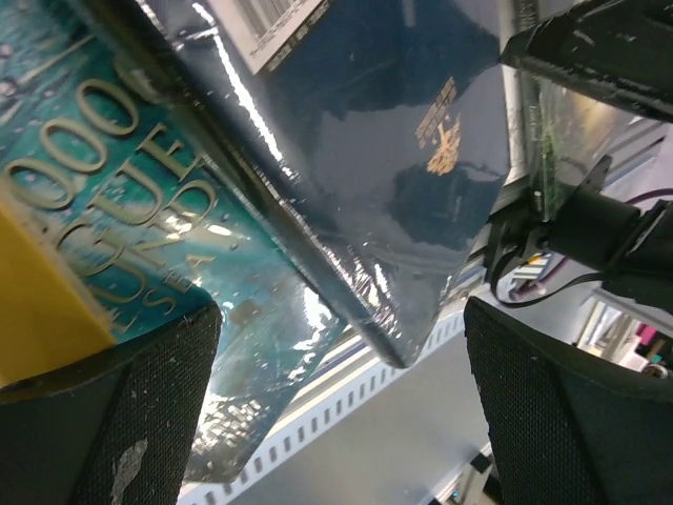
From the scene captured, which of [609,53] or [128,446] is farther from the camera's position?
[609,53]

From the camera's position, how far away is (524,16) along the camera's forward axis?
219mm

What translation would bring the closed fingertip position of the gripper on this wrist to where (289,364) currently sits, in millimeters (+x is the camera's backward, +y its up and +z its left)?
(-42, -33, 23)

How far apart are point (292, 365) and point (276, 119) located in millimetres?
122

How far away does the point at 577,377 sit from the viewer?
7.8cm

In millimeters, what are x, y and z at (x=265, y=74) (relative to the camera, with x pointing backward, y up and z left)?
(-100, 44, 19)

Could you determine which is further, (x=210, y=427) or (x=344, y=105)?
(x=210, y=427)

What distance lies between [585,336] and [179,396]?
2.946 feet

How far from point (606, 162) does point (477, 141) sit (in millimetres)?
288

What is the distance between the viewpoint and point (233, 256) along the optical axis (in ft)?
0.475

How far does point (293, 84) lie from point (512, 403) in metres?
0.099

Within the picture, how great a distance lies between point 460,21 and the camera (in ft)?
0.519

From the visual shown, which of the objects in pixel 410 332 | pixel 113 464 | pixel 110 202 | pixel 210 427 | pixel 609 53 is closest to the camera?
pixel 113 464

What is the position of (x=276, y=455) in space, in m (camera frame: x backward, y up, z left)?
(-0.269, -0.132, 0.044)

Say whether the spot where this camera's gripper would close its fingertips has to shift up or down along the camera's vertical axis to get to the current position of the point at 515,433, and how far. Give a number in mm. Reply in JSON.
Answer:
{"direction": "down", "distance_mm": 26}

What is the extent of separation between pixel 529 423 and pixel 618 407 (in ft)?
0.113

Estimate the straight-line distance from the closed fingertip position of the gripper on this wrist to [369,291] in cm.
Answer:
2.4

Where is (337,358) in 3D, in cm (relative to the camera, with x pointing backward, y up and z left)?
(-26.4, -6.7, 0.4)

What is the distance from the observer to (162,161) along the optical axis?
11.5 centimetres

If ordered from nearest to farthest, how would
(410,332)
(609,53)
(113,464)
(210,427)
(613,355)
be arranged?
(113,464), (609,53), (210,427), (410,332), (613,355)

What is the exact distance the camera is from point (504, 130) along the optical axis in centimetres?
22.7

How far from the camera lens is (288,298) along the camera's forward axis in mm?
172

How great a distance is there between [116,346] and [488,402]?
0.102 meters

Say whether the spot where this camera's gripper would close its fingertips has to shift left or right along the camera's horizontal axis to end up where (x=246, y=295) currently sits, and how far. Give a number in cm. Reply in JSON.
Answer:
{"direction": "left", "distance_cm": 3.5}

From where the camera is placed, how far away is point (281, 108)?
10.7 cm

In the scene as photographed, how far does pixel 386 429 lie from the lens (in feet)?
1.226

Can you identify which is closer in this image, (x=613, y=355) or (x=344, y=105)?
(x=344, y=105)
